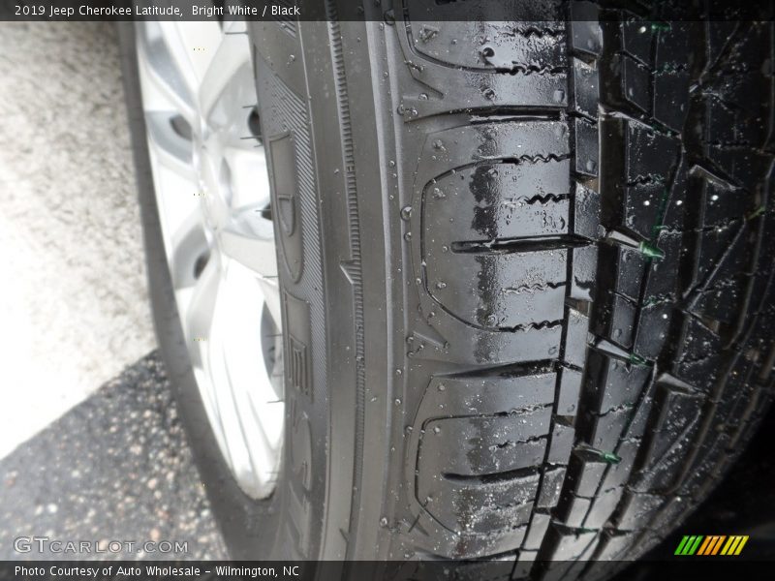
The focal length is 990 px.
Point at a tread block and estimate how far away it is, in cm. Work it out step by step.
Position in the image: (484, 449)
Edge pixels: (463, 533), (504, 368)
Apparent size = √((504 - 463)² + (533 - 368)²) = 170 px
Actual size ≈ 5.5 cm
Depth = focal length · actual size / apparent size = 990 · 5.5 / 170 = 32.0 cm
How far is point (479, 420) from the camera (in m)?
0.315
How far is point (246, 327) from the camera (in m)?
0.466
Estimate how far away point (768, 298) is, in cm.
32.8
